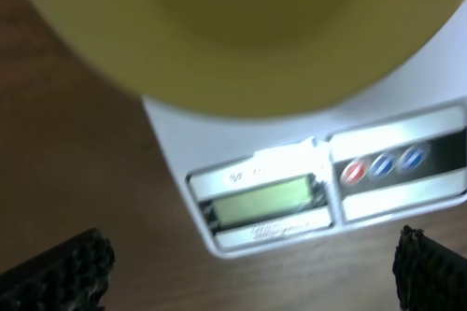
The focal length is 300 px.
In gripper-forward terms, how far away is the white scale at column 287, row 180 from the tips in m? ~0.06 metres
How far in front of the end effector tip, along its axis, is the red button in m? ~0.06 metres
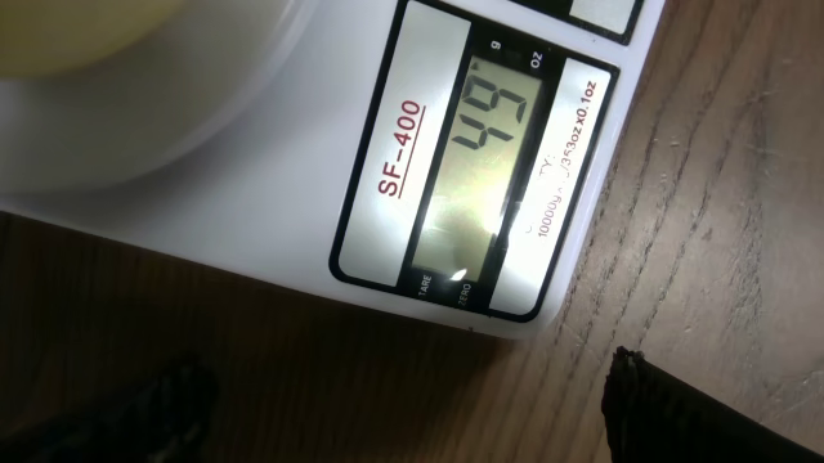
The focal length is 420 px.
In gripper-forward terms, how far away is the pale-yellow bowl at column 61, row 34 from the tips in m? ~0.01 metres
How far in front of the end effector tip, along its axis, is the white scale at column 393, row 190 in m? ~0.02 metres
